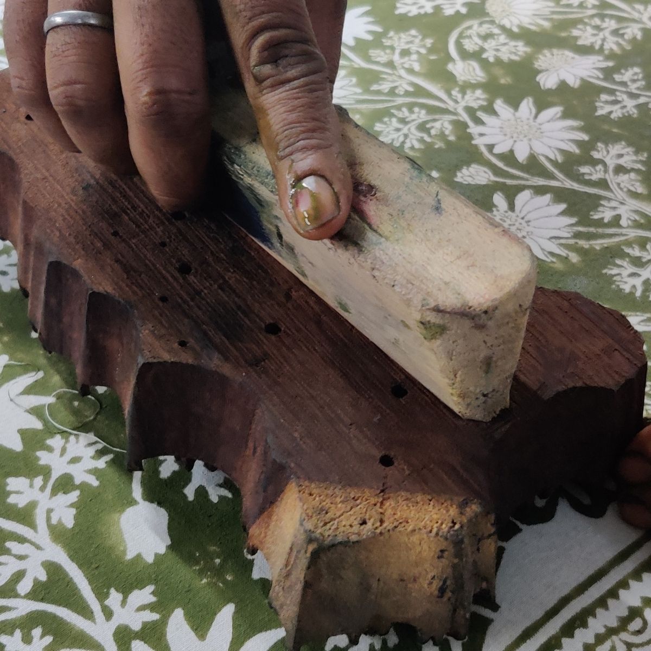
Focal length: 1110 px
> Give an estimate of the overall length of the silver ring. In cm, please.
1.9
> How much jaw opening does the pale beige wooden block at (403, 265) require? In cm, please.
4.3
